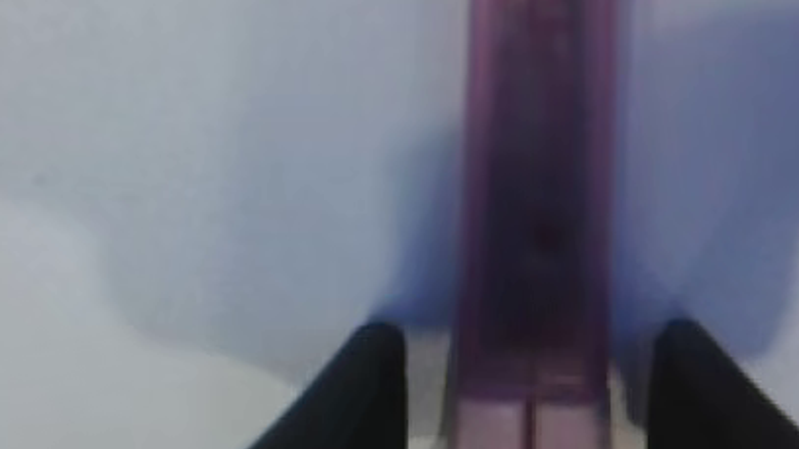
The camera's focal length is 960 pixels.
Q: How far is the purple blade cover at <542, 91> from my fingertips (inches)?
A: 1.6 inches
